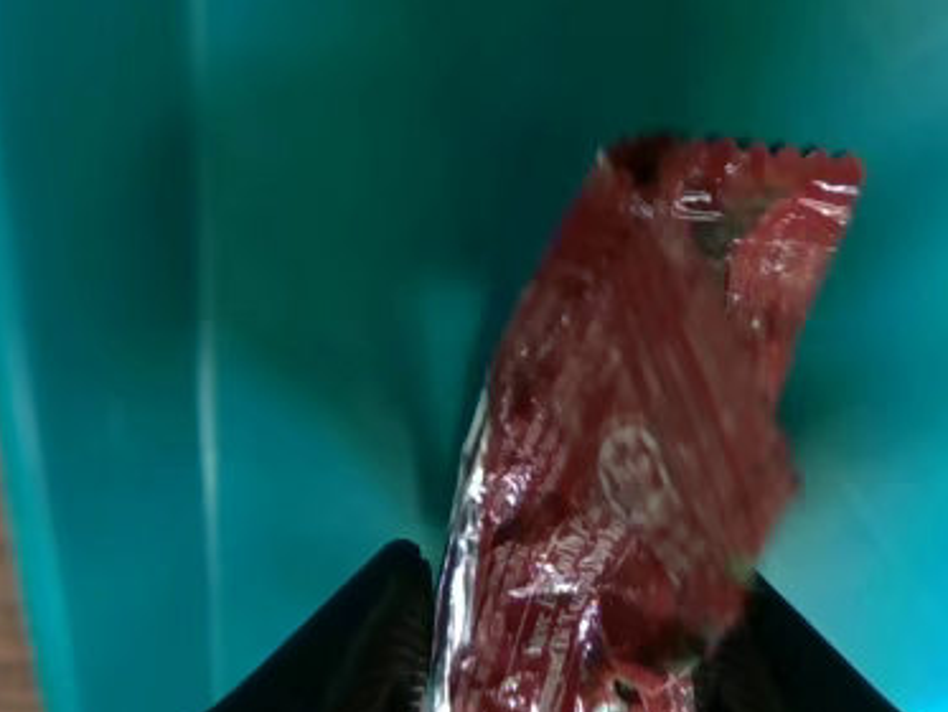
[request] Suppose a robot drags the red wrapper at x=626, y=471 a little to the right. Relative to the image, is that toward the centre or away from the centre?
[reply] away from the centre
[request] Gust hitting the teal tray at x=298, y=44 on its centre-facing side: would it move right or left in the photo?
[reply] left
